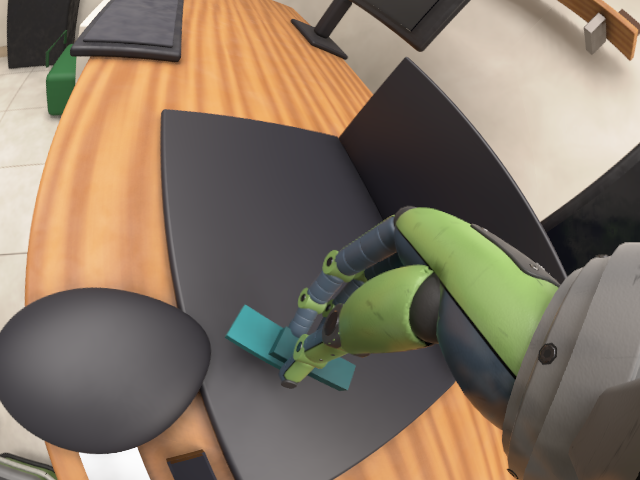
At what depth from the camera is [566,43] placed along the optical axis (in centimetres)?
68.9

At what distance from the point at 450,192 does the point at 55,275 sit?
0.446 meters

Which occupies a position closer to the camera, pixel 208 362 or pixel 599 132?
pixel 208 362

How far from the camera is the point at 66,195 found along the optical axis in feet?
0.654

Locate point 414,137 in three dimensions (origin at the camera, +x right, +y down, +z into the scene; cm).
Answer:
(13.6, -14.8, 36.9)

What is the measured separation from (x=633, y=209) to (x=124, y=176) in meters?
0.746

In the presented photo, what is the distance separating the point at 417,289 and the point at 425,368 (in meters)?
0.302

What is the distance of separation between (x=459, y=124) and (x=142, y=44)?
1.772 feet

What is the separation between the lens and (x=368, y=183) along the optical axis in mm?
446

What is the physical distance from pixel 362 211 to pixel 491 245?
0.345 m

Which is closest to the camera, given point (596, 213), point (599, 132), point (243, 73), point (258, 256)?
point (258, 256)

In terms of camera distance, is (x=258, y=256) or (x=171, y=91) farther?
(x=171, y=91)

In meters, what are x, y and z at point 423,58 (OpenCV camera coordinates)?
(0.615, -1.079, 1.336)

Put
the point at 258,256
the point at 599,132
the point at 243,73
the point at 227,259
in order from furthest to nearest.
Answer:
the point at 599,132 > the point at 243,73 > the point at 258,256 > the point at 227,259

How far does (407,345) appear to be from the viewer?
0.083 m

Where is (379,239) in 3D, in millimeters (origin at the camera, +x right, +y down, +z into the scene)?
(30, 0, 136)

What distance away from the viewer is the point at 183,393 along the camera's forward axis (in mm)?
164

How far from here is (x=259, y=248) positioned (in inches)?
11.16

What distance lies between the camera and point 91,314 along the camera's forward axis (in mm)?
150

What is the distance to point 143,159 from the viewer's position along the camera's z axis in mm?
273

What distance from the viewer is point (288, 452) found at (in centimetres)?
18.7

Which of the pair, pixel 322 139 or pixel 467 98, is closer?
pixel 322 139

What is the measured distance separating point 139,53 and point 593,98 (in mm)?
1557
